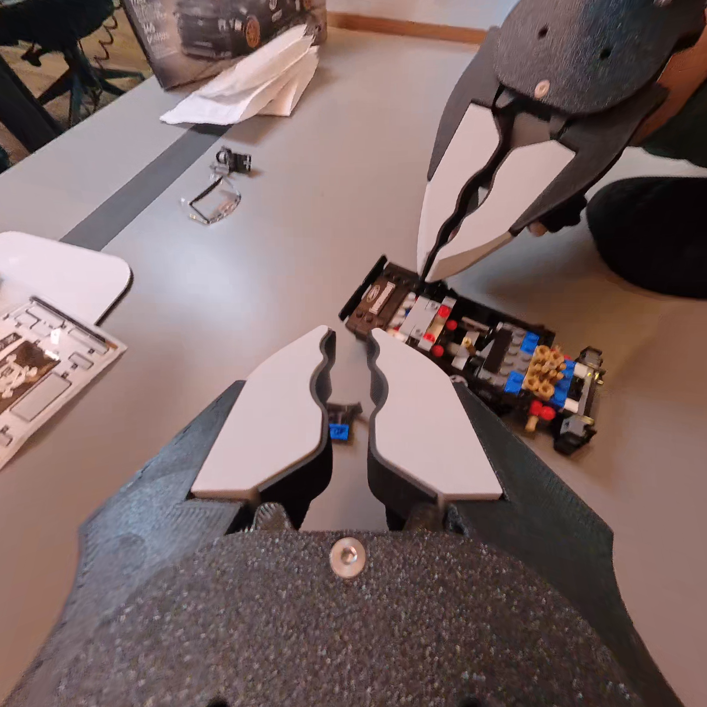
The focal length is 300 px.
How far off is the surface at (147, 449) from whoever took this picture?
(a) 0.190 metres
(b) 0.320 metres
(c) 0.542 metres
-> (a)
Tell me the distance from the viewpoint to the instruction booklet at pixel (46, 367).
(a) 0.205 metres
(b) 0.131 metres
-> (a)
Which one is closer to the lens, the white tray at pixel (76, 275) or the white paper bag at pixel (249, 87), in this image?
(a) the white paper bag
(b) the white tray
-> (b)
Tell me how far into the scene the blue brick at pixel (340, 432) sits, measured from the camera.
(a) 0.188 metres
(b) 0.360 metres
(c) 0.098 metres
(d) 0.690 metres
-> (a)
Looking at this photo, is the surface at (486, 308) or the surface at (608, 215) farther from where the picture was taken?
(a) the surface at (608, 215)
(b) the surface at (486, 308)
-> (a)
